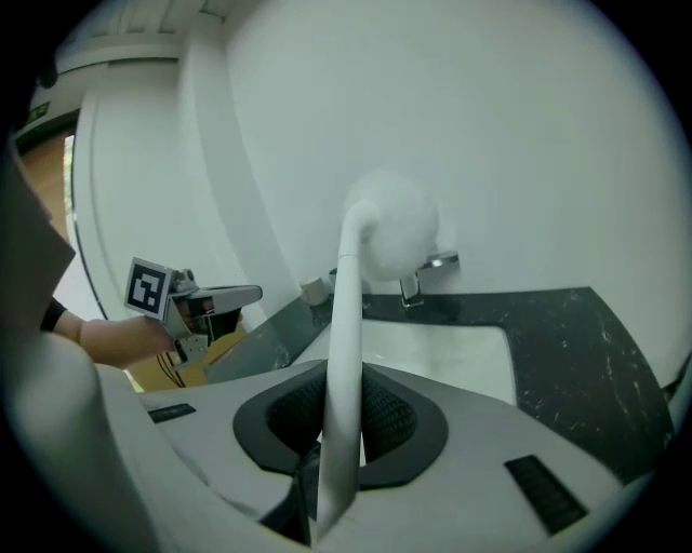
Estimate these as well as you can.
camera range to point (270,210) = 643 mm
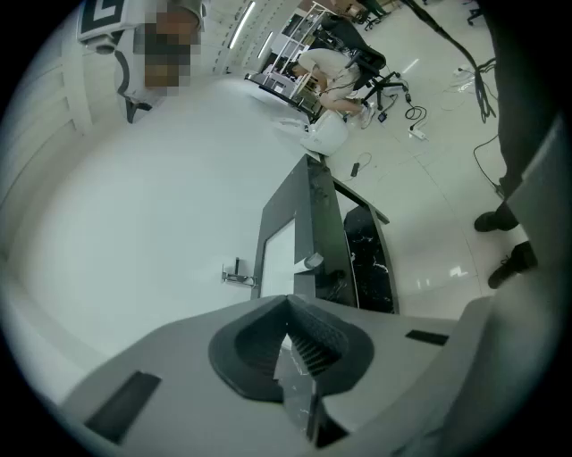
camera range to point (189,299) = 582 mm
